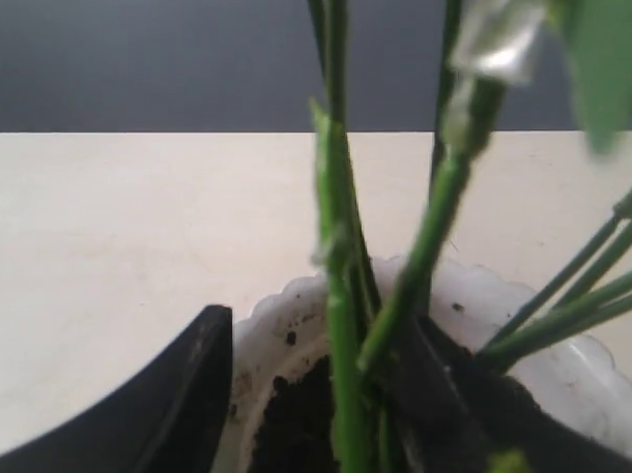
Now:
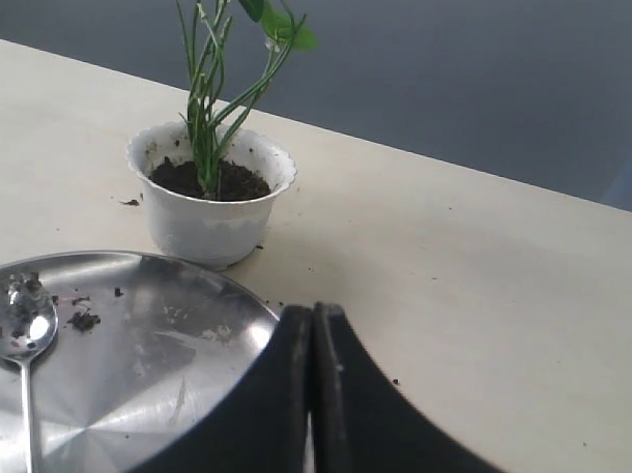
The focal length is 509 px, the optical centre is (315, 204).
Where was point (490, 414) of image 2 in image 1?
out of view
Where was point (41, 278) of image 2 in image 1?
out of view
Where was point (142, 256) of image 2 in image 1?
out of view
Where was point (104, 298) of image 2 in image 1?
out of view
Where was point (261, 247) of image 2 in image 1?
out of view
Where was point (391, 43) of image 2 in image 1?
out of view
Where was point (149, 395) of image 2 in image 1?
out of view
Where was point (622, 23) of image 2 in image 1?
out of view
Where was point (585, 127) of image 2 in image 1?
out of view
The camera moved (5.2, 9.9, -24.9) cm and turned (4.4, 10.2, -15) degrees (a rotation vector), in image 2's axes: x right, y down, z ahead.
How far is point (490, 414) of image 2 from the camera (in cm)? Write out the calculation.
Same point in image 1: out of view, so can't triangulate
Depth by eye ~ 35.1 cm
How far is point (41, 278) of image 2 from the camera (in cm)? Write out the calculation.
Same point in image 1: out of view, so can't triangulate
Depth by eye ~ 34.7 cm
